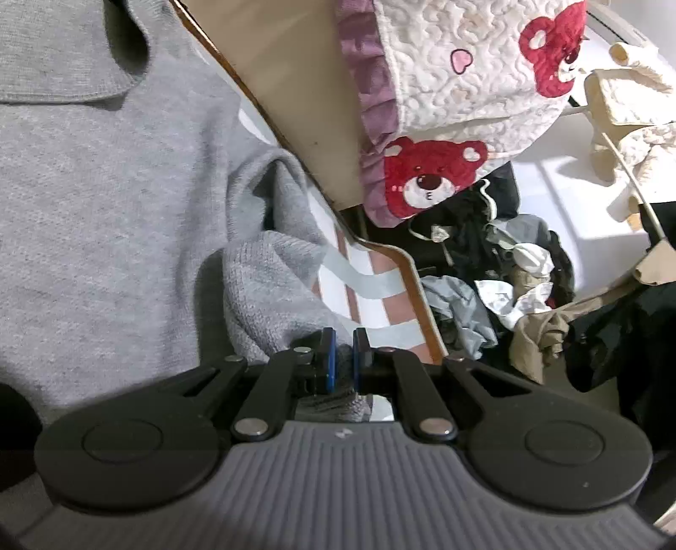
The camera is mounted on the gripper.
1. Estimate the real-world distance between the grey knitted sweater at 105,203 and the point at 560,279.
96.9 cm
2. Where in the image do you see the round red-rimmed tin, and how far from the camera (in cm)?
not in frame
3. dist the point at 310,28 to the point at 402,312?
60.3 cm
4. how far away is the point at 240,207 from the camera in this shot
21.8 cm
